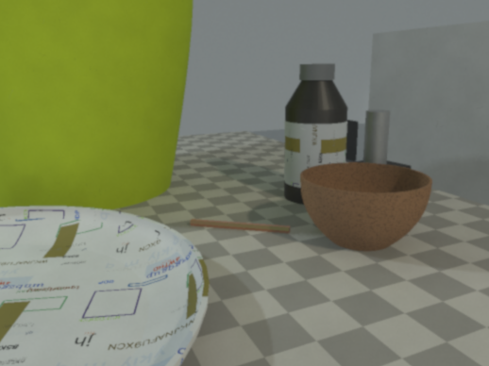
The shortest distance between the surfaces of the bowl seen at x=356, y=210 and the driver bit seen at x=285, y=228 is 0.02 m.
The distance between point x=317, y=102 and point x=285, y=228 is 0.11 m.
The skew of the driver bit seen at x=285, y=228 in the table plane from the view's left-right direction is 15°.
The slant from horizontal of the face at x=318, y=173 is 87°.
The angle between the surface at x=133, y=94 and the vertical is 11°.
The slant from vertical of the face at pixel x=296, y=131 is 0°.
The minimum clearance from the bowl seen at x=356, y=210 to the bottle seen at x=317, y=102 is 0.04 m.
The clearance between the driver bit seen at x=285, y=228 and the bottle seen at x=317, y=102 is 0.07 m.
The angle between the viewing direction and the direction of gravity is 75°.
